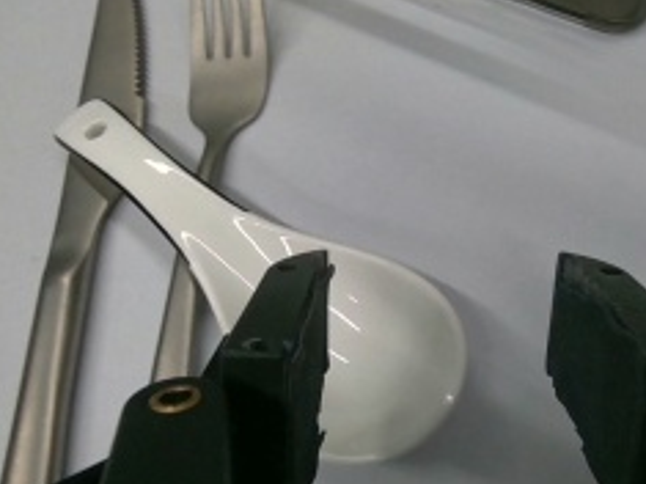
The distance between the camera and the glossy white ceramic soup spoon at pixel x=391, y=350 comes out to 5.2 inches.
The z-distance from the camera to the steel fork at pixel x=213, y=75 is 7.1 inches.
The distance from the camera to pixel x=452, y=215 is 5.7 inches.
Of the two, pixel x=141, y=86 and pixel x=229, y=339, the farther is pixel x=141, y=86.
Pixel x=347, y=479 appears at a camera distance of 4.9 inches.
